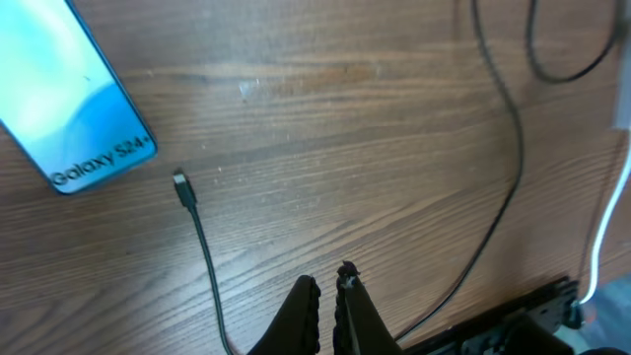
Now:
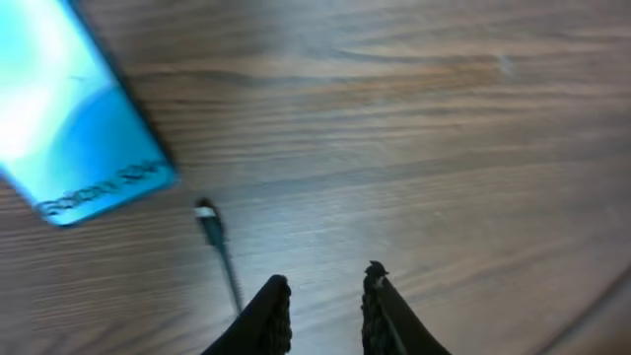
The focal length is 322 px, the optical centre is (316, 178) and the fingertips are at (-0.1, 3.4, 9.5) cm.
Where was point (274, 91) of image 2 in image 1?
[226, 86]
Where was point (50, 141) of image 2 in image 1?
[64, 126]
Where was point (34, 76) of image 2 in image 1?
[53, 76]
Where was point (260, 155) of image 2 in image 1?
[219, 133]
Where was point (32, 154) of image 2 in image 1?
[48, 136]
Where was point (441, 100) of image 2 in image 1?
[340, 90]
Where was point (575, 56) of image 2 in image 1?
[420, 61]
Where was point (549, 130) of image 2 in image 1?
[416, 110]
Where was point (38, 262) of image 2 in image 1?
[40, 232]
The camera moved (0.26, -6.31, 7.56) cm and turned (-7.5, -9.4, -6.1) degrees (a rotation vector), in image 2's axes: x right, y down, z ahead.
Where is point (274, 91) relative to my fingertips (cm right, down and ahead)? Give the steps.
Same point in image 1: (226, 86)
Lens distortion: small
Without the rotation = (226, 86) rotated by (7.5, 9.4, 6.1) degrees = (291, 35)
Parallax in y = 35 − 91 = -56 px
Pixels from centre = 35 − 178 = -143 px
Depth = (focal length × move down − pixels from centre × move ahead) / parallax = (322 × (-6.31) − (-143) × 7.56) / (-56) = (-2031.82 − (-1081.08)) / (-56) = -950.74 / (-56) = 17.0 cm
Right of the camera = (x − centre x) × depth / focal length = (274 − 316) × 17.0 / 322 = -2.2 cm
Down from the camera = (y − centre y) × depth / focal length = (91 − 178) × 17.0 / 322 = -4.6 cm
Offset = (right, down, depth) − fingertips = (-2.2, -4.6, 17.0) − (-0.1, 3.4, 9.5) = (-2.1, -8.0, 7.5) cm
Between the fingers? no
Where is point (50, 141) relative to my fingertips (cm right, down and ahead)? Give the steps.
Same point in image 1: (64, 126)
Lens distortion: small
Without the rotation = (64, 126) rotated by (7.5, 9.4, 6.1) degrees = (142, 67)
Parallax in x = 142 − 50 = 92 px
Pixels from centre = 142 − 316 = -174 px
Depth = (focal length × move right − pixels from centre × move ahead) / parallax = (322 × 0.26 − (-174) × 7.56) / 92 = (83.72 − (-1315.44)) / 92 = 1399.16 / 92 = 15.2 cm
Right of the camera ≈ -12.7 cm
Down from the camera ≈ -1.8 cm
Offset = (right, down, depth) − fingertips = (-12.7, -1.8, 15.2) − (-0.1, 3.4, 9.5) = (-12.6, -5.2, 5.7) cm
Between the fingers? no
